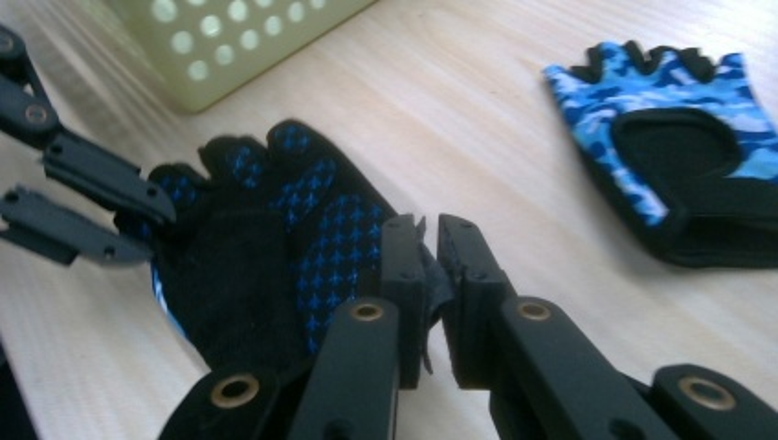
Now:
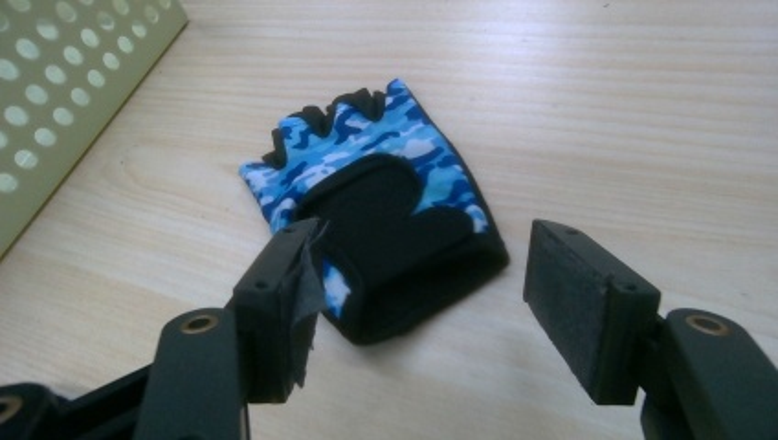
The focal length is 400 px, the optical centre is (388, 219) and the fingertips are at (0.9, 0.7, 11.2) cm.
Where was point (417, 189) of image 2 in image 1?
[734, 159]
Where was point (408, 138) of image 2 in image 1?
[737, 111]
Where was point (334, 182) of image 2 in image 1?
[656, 116]
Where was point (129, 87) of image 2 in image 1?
out of view
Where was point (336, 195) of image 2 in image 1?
[650, 128]
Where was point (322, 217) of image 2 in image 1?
[633, 142]
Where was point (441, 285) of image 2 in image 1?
[733, 248]
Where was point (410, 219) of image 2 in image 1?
[724, 179]
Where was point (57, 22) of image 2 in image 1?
out of view
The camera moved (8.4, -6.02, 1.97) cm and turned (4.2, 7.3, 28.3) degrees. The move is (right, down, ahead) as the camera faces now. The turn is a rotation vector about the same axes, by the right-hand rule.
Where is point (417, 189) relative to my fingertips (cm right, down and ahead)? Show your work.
Same point in image 1: (734, 159)
Lens distortion: small
With the camera's turn undone = (734, 159) rotated by (-4.2, -7.3, -28.3) degrees = (596, 63)
Disparity in x = 596 - 417 = 179 px
Pixels from centre = 596 - 388 = 208 px
Depth = (focal length × move right - pixels from centre × move ahead) / disparity = (400 × 8.4 - 208 × 1.97) / 179 = (3360 - 409.76) / 179 = 2950.24 / 179 = 16.5 cm
Right of the camera = (x - centre x) × depth / focal length = (417 - 388) × 16.5 / 400 = 1.2 cm
Down from the camera = (y - centre y) × depth / focal length = (189 - 219) × 16.5 / 400 = -1.2 cm
Offset = (right, down, depth) - fingertips = (1.2, -1.2, 16.5) - (0.9, 0.7, 11.2) = (0.3, -1.9, 5.3) cm
Between the fingers? no
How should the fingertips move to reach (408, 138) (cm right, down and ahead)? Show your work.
Same point in image 1: (737, 111)
Lens distortion: small
With the camera's turn undone = (737, 111) rotated by (-4.2, -7.3, -28.3) degrees = (576, 25)
Disparity in x = 576 - 408 = 168 px
Pixels from centre = 576 - 388 = 188 px
Depth = (focal length × move right - pixels from centre × move ahead) / disparity = (400 × 8.4 - 188 × 1.97) / 168 = (3360 - 370.36) / 168 = 2989.64 / 168 = 17.8 cm
Right of the camera = (x - centre x) × depth / focal length = (408 - 388) × 17.8 / 400 = 0.9 cm
Down from the camera = (y - centre y) × depth / focal length = (138 - 219) × 17.8 / 400 = -3.6 cm
Offset = (right, down, depth) - fingertips = (0.9, -3.6, 17.8) - (0.9, 0.7, 11.2) = (0.0, -4.3, 6.6) cm
Between the fingers? no
